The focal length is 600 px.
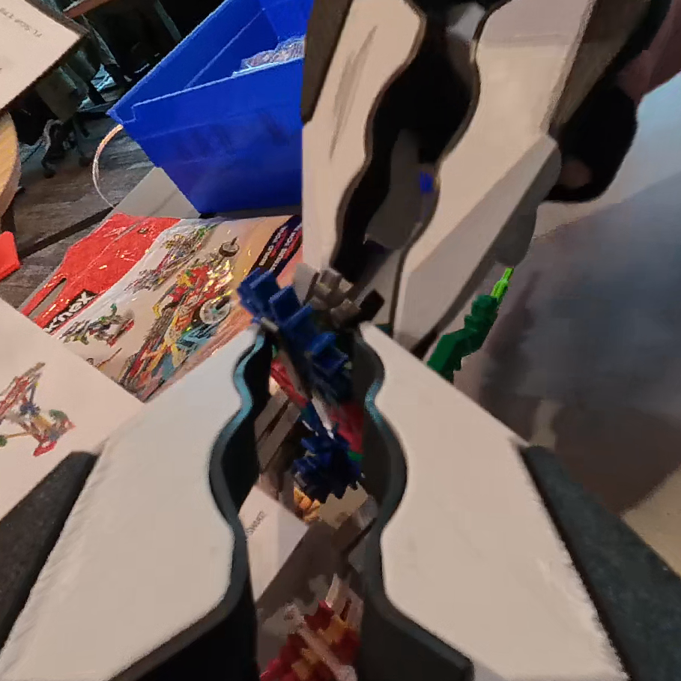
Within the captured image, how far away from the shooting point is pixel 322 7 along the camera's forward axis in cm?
18.6

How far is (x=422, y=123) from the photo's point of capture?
18.6 centimetres

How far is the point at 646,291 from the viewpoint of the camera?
0.27 meters

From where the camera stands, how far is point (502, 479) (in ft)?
0.29

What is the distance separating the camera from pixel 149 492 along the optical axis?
8.3 centimetres

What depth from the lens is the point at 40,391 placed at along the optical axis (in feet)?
0.50

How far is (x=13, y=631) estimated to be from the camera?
2.49 inches

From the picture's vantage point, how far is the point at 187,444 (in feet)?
0.31

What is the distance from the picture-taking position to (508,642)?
0.06 meters
